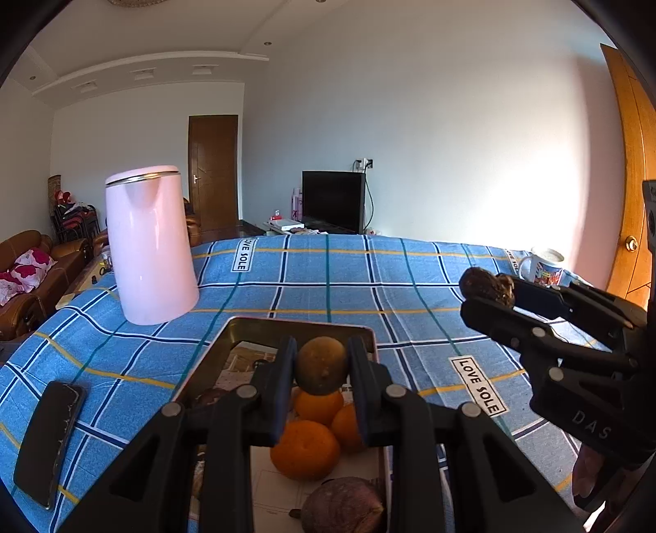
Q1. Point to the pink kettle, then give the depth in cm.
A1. (150, 246), 27 cm

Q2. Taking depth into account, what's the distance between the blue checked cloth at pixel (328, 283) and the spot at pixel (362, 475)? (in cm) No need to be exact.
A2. 31 cm

